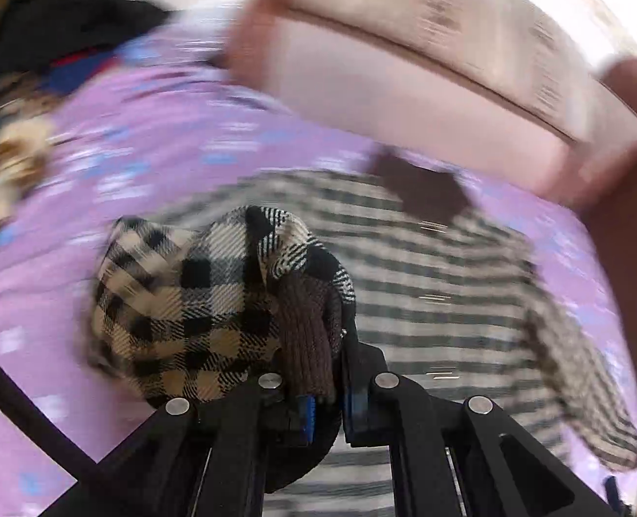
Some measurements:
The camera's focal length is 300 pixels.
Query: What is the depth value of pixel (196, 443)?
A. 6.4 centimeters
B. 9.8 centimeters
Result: A
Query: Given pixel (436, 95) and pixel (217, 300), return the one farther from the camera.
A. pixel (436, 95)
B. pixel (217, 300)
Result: A
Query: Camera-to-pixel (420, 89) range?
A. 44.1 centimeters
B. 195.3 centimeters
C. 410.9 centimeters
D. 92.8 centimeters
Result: A
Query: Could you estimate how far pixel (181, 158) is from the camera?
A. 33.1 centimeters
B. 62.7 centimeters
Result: A
